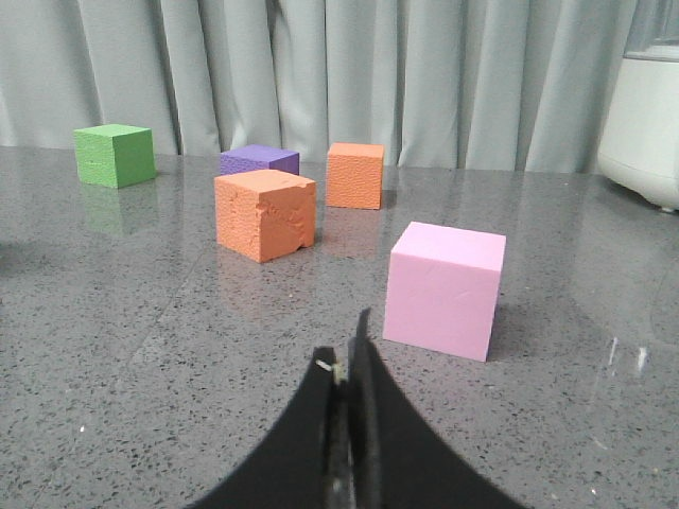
How far away does the pink block sit from the point where this was shot? Round it.
about 30 centimetres
Say the depth of the surface at 620,54. Round it.
about 71 centimetres
